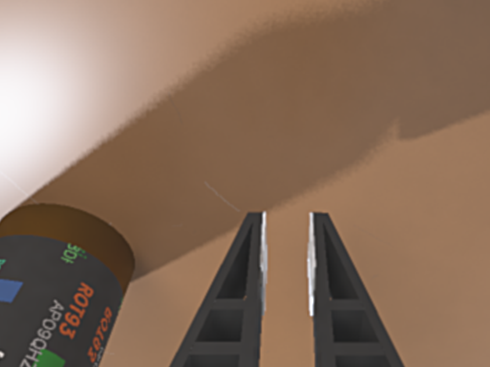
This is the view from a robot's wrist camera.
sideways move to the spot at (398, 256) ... 0.04 meters right
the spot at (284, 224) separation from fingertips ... 0.04 meters
